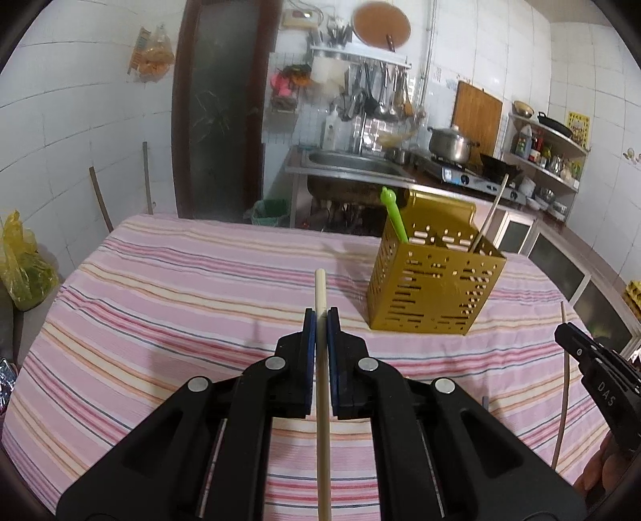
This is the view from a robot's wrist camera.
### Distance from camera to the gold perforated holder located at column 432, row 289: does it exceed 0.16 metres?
Yes

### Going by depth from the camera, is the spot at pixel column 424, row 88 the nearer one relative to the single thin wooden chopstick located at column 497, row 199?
No

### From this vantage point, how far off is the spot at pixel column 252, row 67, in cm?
112.2 centimetres

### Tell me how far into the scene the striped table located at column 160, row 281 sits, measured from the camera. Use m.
0.308 metres

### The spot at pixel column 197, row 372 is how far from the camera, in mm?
213 millimetres

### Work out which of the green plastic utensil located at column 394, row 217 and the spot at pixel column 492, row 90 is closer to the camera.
The green plastic utensil located at column 394, row 217

